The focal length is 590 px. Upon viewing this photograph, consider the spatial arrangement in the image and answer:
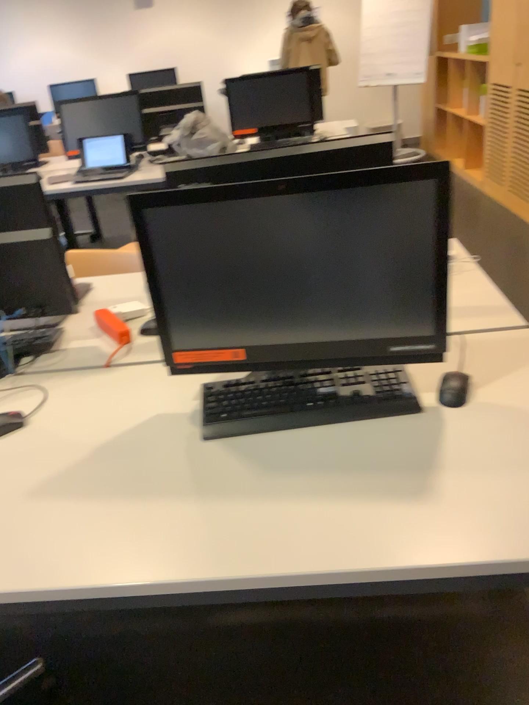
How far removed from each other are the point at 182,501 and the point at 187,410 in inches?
10.9

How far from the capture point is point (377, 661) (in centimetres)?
150

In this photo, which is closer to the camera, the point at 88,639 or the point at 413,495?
the point at 413,495

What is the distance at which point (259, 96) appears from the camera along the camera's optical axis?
156 inches

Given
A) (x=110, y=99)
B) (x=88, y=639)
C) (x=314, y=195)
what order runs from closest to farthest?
(x=314, y=195) < (x=88, y=639) < (x=110, y=99)

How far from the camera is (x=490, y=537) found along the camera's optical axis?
2.93 ft

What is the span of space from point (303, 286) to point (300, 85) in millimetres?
3178

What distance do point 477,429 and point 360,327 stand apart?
0.29m

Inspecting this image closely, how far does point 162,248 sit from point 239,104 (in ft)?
10.6

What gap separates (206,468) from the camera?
43.9 inches

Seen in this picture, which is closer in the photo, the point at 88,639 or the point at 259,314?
the point at 259,314

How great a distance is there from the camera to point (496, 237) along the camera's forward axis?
4.20 metres

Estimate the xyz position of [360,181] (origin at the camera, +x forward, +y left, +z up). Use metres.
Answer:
(1.04, -0.17, 0.29)

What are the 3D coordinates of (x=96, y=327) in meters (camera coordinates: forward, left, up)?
(1.75, 0.49, 0.05)

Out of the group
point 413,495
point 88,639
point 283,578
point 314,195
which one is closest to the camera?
point 283,578

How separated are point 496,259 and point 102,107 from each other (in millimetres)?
2854

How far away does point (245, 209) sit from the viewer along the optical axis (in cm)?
110

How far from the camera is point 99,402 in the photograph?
1.37m

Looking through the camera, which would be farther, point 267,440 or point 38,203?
point 38,203

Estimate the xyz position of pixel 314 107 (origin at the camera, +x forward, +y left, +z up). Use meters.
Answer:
(3.99, -0.34, 1.61)

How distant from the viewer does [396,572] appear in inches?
33.9

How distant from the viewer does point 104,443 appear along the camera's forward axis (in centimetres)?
122

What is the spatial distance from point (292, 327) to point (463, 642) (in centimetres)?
97
